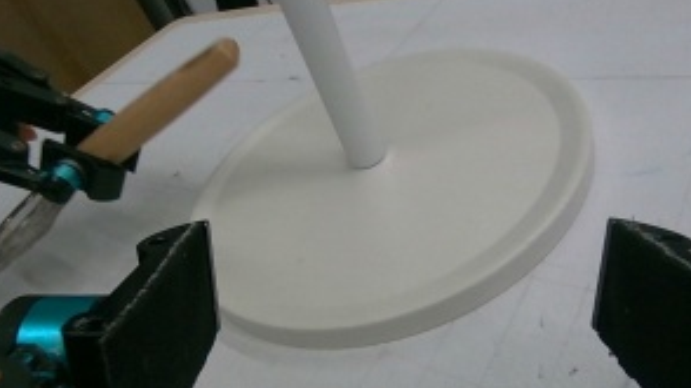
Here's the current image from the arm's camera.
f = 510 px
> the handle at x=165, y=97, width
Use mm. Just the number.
17
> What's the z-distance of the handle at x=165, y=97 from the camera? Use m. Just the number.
0.232
